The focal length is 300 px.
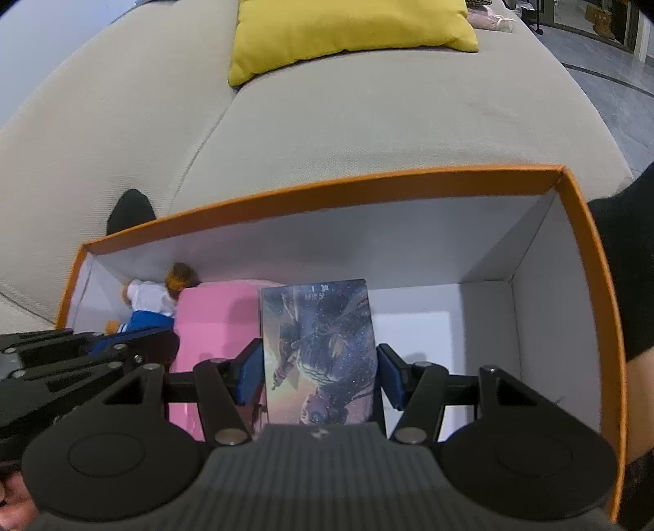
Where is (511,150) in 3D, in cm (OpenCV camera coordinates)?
(18.1, -12.6, 24.1)

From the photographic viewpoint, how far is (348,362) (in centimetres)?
12.6

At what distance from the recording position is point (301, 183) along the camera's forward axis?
29.3cm

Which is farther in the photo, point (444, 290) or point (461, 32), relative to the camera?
point (461, 32)

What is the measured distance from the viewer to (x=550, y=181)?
0.102m

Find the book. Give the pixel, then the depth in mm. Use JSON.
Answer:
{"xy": [318, 346], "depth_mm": 129}

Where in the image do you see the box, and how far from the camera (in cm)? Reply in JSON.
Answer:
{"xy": [318, 192], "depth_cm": 12.6}

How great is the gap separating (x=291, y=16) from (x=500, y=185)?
0.486 metres

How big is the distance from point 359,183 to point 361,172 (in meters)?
0.168

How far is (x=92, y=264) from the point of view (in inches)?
6.92

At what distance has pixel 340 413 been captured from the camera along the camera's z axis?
4.63 inches

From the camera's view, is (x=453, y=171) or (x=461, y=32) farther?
(x=461, y=32)

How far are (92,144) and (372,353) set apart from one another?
16.32 inches

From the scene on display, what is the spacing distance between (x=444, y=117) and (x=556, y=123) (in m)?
0.141

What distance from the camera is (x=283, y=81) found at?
0.410 metres

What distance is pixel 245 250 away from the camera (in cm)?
17.0

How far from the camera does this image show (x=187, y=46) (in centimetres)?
38.5

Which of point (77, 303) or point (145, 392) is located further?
point (77, 303)

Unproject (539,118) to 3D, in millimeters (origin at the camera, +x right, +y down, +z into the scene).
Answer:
(244, -183, 250)
